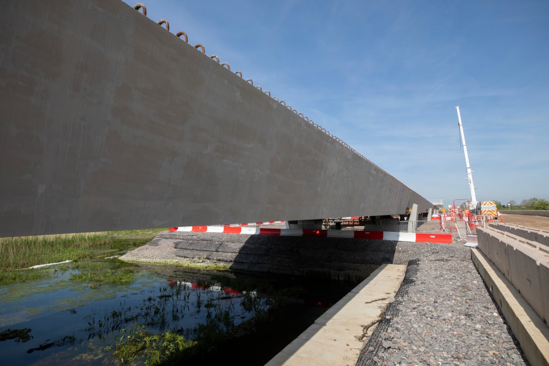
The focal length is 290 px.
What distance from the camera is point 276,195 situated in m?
5.81

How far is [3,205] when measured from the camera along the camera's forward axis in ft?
7.53

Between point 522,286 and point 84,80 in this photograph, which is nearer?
point 84,80

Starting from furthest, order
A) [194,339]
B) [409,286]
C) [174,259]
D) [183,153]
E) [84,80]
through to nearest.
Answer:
[174,259] → [409,286] → [194,339] → [183,153] → [84,80]

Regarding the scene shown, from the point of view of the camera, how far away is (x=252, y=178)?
5.09m

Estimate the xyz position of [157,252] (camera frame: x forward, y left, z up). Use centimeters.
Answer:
(2038, 829, -488)

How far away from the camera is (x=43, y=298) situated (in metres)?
10.5

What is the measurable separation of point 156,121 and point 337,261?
44.9 ft

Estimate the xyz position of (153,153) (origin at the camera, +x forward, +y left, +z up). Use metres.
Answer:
(3.34, 1.40, 0.35)

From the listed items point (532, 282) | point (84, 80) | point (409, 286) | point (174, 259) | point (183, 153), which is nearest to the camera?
point (84, 80)

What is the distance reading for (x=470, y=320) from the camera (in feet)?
18.8

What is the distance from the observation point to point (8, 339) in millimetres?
7285

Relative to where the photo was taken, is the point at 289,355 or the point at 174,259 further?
the point at 174,259

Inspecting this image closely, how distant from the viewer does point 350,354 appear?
199 inches

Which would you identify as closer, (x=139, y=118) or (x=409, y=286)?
(x=139, y=118)

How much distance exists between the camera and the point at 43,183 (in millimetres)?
2514

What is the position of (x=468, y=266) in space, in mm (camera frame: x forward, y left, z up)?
(10484, -7059, -3045)

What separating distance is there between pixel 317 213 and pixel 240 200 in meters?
3.29

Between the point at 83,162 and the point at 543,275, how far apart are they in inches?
232

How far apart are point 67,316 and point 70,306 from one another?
3.40ft

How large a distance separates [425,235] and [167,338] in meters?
13.2

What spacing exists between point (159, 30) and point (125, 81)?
0.74 metres

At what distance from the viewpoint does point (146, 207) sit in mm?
3338
